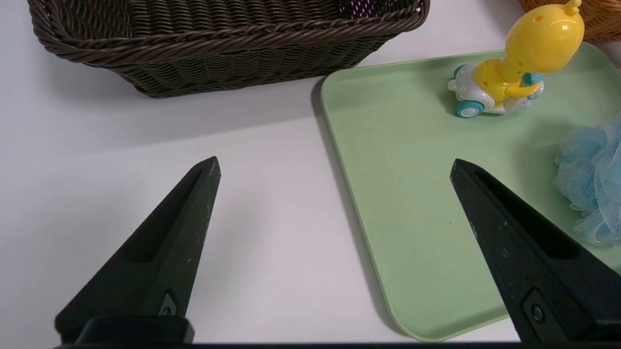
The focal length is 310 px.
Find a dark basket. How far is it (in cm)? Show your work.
Pixel: (219, 49)
Edge pixels: (45, 49), (378, 49)
Apparent size = 378 - 45 = 333 px
True size ≈ 26.4 cm
Distance from the camera = focal length * true size / apparent size = 310 * 26.4 / 333 = 24.6 cm
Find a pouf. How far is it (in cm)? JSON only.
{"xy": [592, 180], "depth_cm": 28.4}
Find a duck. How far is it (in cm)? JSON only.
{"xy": [514, 72], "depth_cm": 28.9}
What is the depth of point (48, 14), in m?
0.21
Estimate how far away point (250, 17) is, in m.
0.35
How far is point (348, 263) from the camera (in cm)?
27.1
